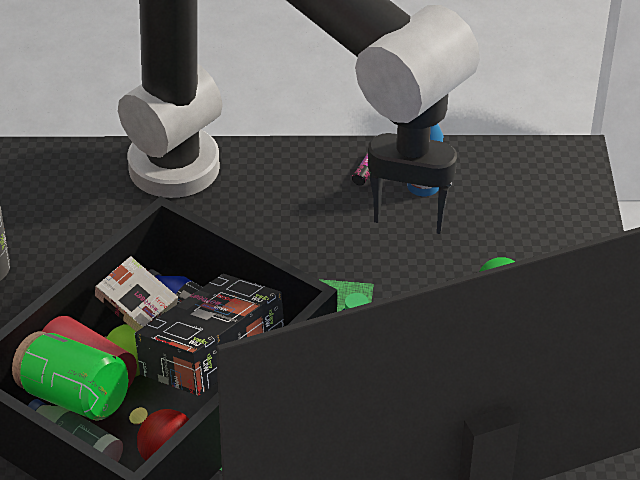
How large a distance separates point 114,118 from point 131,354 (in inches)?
62.11

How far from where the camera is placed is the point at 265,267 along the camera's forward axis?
230.4cm

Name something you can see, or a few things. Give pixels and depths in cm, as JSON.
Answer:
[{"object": "box", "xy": [202, 327], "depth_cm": 215.0}]

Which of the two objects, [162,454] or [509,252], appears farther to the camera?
[509,252]

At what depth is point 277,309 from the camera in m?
2.22

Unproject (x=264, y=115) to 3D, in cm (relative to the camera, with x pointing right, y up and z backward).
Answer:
(-11.9, 26.7, -373.4)

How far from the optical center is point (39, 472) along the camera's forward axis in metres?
2.16

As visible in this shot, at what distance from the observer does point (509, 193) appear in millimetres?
2574

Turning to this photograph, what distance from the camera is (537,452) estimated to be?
6.534 feet

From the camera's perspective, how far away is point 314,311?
2229 mm

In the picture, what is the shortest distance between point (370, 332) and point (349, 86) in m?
2.12

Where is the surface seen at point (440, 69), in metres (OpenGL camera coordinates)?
(0.142, 0.201, -2.054)

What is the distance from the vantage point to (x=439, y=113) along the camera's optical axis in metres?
2.12

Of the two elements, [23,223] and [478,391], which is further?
[23,223]

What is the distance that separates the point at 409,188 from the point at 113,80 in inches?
55.11

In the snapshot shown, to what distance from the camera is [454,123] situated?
3720 mm

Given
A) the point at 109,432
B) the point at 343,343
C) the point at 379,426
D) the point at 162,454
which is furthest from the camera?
the point at 109,432

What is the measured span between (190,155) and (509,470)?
82.0 centimetres
